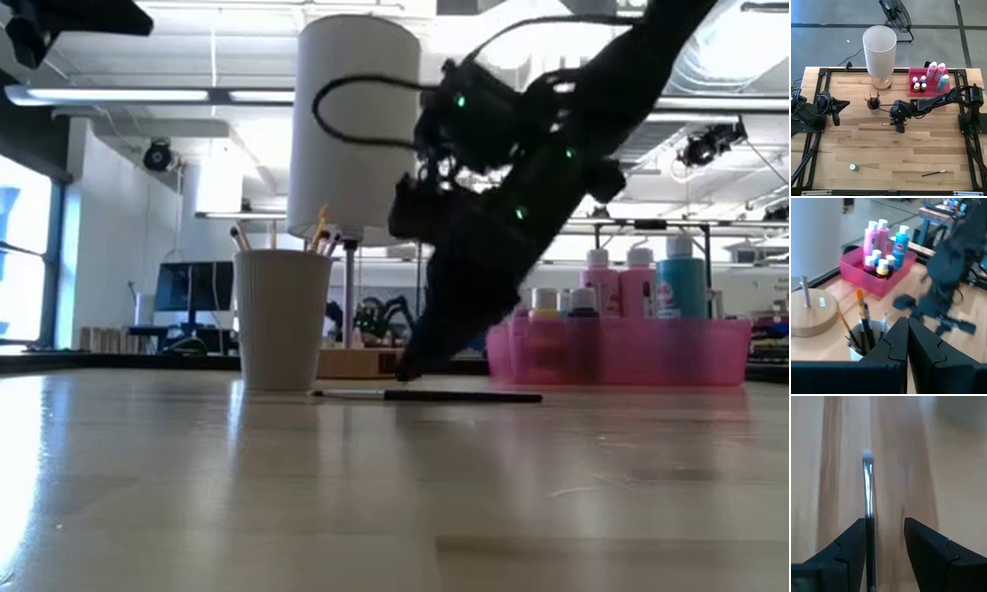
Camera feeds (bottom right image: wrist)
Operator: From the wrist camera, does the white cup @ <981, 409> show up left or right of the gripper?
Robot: It's right for the white cup @ <981, 409>.
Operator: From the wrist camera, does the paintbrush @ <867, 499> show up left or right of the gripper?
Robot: It's left for the paintbrush @ <867, 499>.
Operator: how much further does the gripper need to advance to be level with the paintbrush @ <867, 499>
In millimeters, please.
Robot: Approx. 27 millimeters.
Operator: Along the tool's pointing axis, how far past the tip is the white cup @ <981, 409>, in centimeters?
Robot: 4.1 centimeters in the pointing direction.
